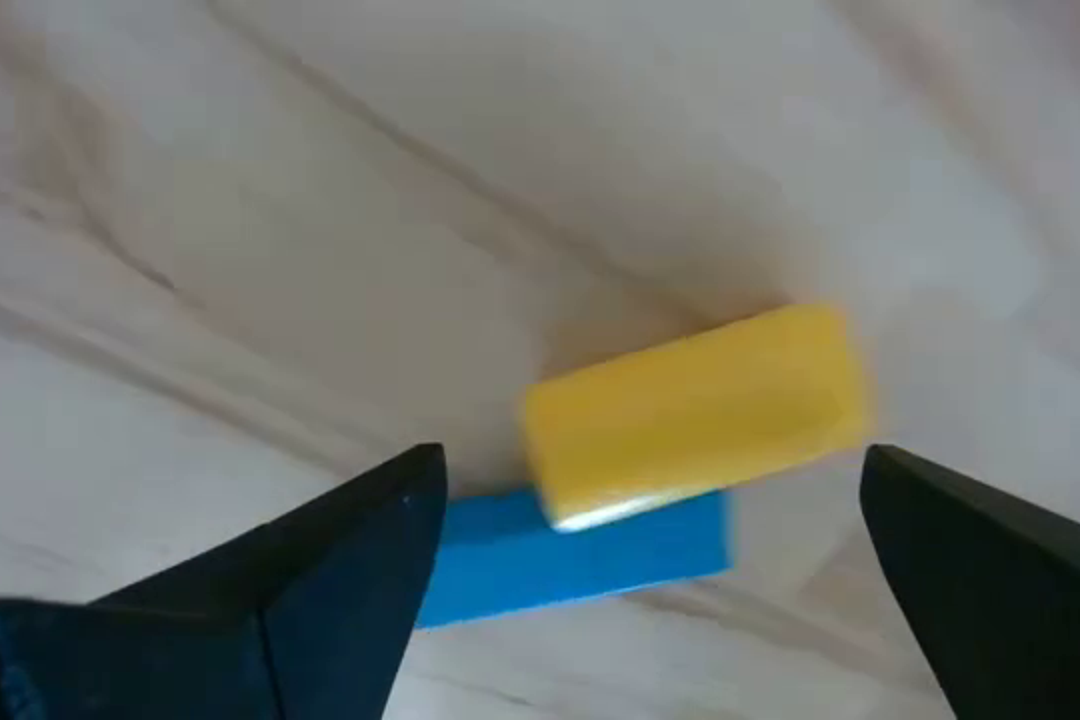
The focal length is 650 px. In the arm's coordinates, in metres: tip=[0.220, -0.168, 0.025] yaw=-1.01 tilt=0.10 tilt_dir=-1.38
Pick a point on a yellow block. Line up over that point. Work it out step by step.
Yellow block: at (697, 417)
Going straight down, the gripper lands at: (651, 448)
Offset right in the picture ~ 0.008 m
Offset up in the picture ~ 0.005 m
Picture right, in the arm's axes = (cos(yaw), sin(yaw)) = (cos(-1.01), sin(-1.01)) = (0.532, -0.847)
Picture up, in the arm's axes = (-sin(yaw), cos(yaw)) = (0.847, 0.532)
Move = offset right * picture right + offset up * picture up = 0.008 * (0.532, -0.847) + 0.005 * (0.847, 0.532) = (0.008, -0.004) m
Target = tip + move = (0.220, -0.168) + (0.008, -0.004) = (0.228, -0.172) m
Distance to move = sqrt(0.008**2 + (-0.004)**2) = 0.009 m
Already lined up (within 0.02 m)? 0.009 < 0.02, so yes
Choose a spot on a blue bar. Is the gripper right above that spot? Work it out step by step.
Blue bar: at (575, 553)
Going straight down, the gripper lands at: (651, 448)
Offset right in the picture ~ -0.014 m
Offset up in the picture ~ -0.031 m
Picture right, in the arm's axes = (cos(yaw), sin(yaw)) = (cos(-1.01), sin(-1.01)) = (0.532, -0.847)
Picture up, in the arm's axes = (-sin(yaw), cos(yaw)) = (0.847, 0.532)
Move = offset right * picture right + offset up * picture up = -0.014 * (0.532, -0.847) + (-0.031) * (0.847, 0.532) = (-0.034, -0.005) m
Target = tip + move = (0.220, -0.168) + (-0.034, -0.005) = (0.186, -0.173) m
Distance to move = sqrt((-0.034)**2 + (-0.005)**2) = 0.034 m
Lined up (within 0.02 m)? 0.034 >= 0.02, so no
